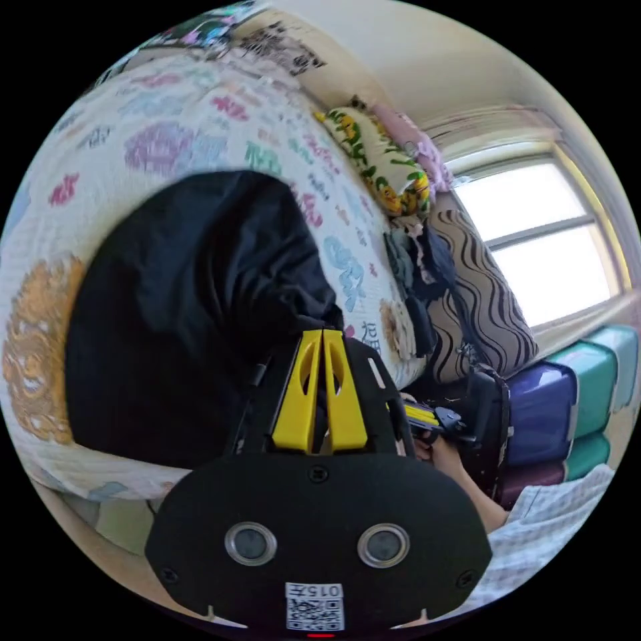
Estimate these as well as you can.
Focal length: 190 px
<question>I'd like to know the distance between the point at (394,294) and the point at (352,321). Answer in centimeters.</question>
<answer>45.6 cm</answer>
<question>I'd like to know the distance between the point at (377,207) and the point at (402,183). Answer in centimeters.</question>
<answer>25.3 cm</answer>
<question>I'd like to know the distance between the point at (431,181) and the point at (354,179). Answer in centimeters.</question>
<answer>68.8 cm</answer>
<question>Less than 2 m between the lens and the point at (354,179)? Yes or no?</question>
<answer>yes</answer>
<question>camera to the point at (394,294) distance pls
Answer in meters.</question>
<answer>0.816 m</answer>
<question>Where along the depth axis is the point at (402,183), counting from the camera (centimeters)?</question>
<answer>94.8 cm</answer>
